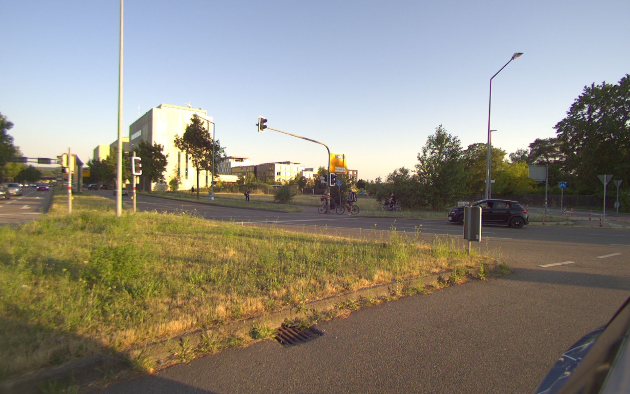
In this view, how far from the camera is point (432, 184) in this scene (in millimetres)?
31226

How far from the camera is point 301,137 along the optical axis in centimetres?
2358

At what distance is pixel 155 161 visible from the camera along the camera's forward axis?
219 feet

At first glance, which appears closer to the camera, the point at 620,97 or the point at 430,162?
the point at 430,162

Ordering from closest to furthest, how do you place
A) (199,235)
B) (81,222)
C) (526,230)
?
1. (199,235)
2. (81,222)
3. (526,230)

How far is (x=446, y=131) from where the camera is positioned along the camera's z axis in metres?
30.8

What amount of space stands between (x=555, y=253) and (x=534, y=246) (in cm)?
110

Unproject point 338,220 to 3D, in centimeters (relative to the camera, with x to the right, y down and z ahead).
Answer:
(159, 151, 1853)

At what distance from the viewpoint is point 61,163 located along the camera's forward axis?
16704 millimetres

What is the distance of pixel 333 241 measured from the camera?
852cm

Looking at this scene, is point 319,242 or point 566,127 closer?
point 319,242

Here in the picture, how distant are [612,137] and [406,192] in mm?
48766

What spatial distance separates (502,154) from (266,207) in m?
66.4

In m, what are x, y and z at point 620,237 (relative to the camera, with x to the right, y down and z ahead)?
(12.23, 1.69, 12.87)

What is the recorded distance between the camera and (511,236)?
498 inches

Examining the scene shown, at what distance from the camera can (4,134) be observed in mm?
46543

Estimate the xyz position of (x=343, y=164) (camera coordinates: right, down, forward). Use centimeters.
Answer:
(260, -221, 2600)

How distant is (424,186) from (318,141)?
11.7 metres

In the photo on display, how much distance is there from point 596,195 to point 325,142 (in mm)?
45299

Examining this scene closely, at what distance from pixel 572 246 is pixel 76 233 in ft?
47.4

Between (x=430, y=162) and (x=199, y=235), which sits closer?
(x=199, y=235)

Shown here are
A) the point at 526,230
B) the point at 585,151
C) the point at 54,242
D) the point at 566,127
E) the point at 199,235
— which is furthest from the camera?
the point at 566,127

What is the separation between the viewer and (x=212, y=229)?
10.1 metres
